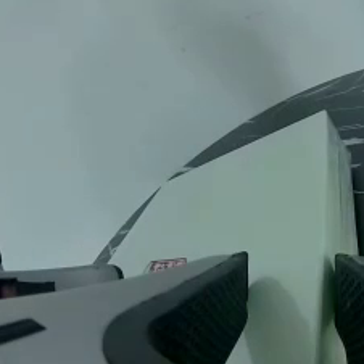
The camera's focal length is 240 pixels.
Of the spot at pixel (128,44) and the spot at pixel (89,239), the shallower in depth is the spot at pixel (128,44).
The distance from the camera to the spot at pixel (356,195) minus the distance to the spot at pixel (110,321) comes out to 3.7 in.
The distance from the camera to the spot at pixel (151,131) is 23.9 in.
From the viewpoint of this photo, the spot at pixel (132,314) is 2.9 in away.
From the lens, the spot at pixel (68,181) is about 27.0 in away.
The Euclidean distance from the spot at pixel (128,44) to the spot at pixel (110,321) measures 23.0 in.
